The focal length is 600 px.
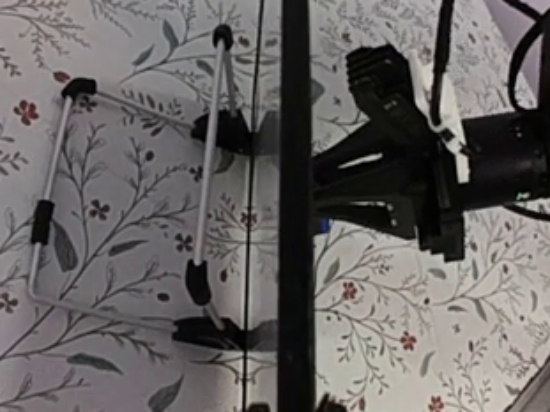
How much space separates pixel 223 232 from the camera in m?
0.427

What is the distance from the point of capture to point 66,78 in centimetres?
39.0

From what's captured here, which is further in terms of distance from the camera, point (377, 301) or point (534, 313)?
point (534, 313)

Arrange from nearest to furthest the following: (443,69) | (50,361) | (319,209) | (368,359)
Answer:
(443,69)
(50,361)
(319,209)
(368,359)

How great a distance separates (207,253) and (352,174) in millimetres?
118

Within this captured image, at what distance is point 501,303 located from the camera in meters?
0.592

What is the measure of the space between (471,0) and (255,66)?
46.9 cm

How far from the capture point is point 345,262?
1.587 ft

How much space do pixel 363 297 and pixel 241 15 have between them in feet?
0.867

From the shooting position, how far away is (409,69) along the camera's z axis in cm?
28.4

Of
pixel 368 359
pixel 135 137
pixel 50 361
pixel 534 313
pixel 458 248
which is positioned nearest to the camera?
pixel 50 361

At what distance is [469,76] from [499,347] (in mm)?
339

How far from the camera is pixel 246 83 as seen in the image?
486mm

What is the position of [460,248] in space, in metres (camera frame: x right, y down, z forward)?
(0.110, 0.027, 0.347)

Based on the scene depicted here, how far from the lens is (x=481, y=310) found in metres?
0.568

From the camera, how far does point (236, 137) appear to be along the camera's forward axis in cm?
45.8

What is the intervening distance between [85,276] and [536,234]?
0.538 m

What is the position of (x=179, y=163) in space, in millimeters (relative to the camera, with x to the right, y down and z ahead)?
(-68, -30, 424)

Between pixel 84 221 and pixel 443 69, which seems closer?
pixel 443 69

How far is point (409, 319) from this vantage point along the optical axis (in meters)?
0.506

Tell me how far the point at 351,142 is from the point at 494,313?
12.57 inches

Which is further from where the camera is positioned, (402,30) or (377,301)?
(402,30)

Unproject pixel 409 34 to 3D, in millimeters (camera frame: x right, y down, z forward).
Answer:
(156, -196, 664)
